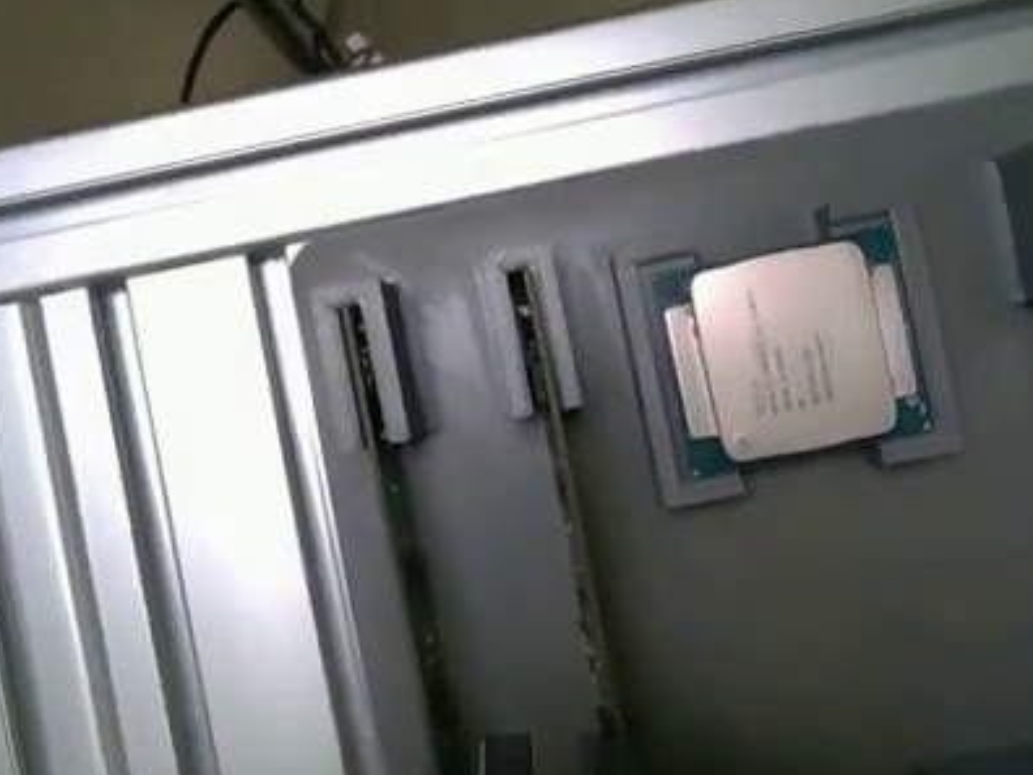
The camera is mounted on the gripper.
estimated width of the processor chip at (794, 356):
3.9 cm
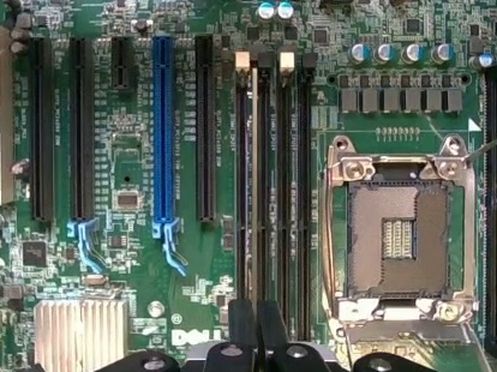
estimated width of the square metal CPU socket:
4.8 cm
